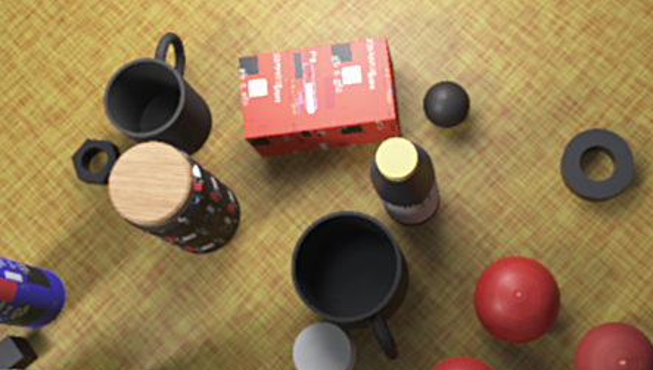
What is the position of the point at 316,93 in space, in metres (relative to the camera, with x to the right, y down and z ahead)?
(-0.008, -0.079, 0.792)

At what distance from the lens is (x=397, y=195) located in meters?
0.712

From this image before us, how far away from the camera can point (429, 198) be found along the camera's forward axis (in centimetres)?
74.8

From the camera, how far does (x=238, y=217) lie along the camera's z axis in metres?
0.835

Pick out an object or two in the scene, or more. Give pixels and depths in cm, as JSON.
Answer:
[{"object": "cylinder", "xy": [325, 353], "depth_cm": 77.7}, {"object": "block", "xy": [11, 354], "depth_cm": 82.5}, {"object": "mug", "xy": [156, 99], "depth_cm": 88.4}]

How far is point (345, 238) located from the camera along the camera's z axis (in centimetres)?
82.5

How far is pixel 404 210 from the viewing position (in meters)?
0.746

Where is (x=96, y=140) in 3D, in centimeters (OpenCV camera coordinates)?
(-21.0, -4.1, 86.7)

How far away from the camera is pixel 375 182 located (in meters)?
0.720

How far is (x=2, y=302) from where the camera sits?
75.3cm

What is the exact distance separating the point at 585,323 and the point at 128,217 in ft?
1.277

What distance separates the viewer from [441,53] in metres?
0.852
